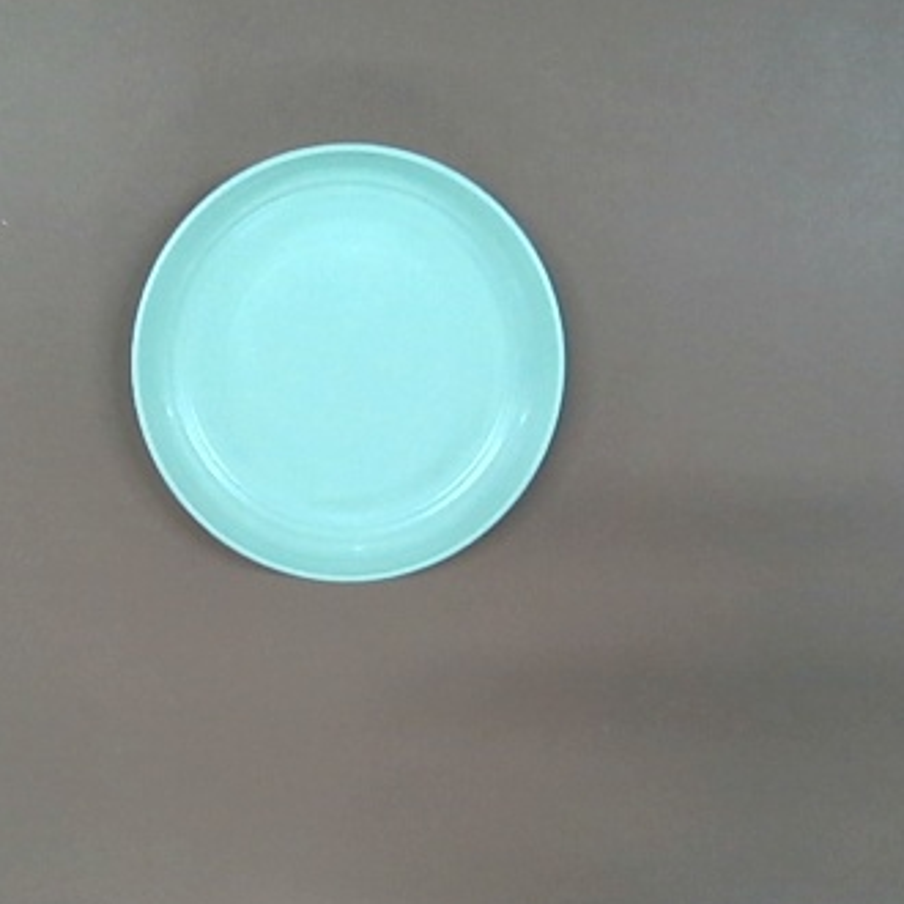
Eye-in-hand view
Could a parallel gripper set to 10 cm close around the pale green plate at x=349, y=362? Reply YES or NO.

NO

Let me know the depth of the pale green plate at x=349, y=362.

about 50.5 cm

